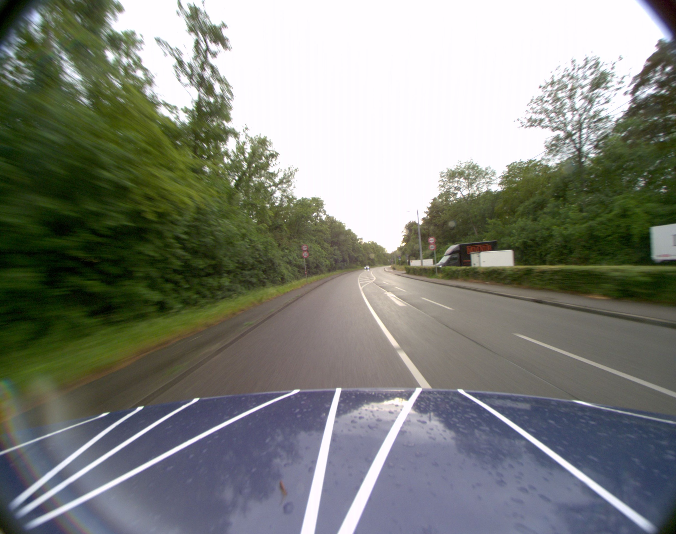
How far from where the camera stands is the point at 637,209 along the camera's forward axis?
18769 millimetres

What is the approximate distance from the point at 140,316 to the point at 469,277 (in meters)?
17.3

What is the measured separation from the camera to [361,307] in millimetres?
9647

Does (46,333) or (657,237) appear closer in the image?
(46,333)

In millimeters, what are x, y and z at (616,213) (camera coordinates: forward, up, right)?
(18444, 4370, 21507)

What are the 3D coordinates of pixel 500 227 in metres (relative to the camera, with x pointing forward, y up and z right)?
(32.36, 5.75, 21.93)

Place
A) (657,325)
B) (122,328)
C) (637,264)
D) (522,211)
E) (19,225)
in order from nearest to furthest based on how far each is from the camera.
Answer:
1. (19,225)
2. (657,325)
3. (122,328)
4. (637,264)
5. (522,211)

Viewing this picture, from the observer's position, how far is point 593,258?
2028cm

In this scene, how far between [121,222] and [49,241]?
124 centimetres

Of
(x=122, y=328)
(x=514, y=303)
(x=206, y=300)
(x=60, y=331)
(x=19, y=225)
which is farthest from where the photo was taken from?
(x=206, y=300)

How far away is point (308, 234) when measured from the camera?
128 ft

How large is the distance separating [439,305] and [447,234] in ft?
145

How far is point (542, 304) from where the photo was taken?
809 cm

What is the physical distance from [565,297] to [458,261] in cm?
1544

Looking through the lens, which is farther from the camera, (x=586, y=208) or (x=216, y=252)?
(x=586, y=208)

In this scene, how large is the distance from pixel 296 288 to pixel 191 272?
30.4 feet

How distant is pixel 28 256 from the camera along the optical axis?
4.30 metres

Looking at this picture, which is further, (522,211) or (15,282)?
(522,211)

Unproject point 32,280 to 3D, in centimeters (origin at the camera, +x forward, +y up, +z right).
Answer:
(448, -21, -579)

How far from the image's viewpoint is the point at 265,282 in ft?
55.6

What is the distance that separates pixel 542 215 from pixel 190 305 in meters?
33.7

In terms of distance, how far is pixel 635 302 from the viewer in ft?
22.3

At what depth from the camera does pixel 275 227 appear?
1073 inches
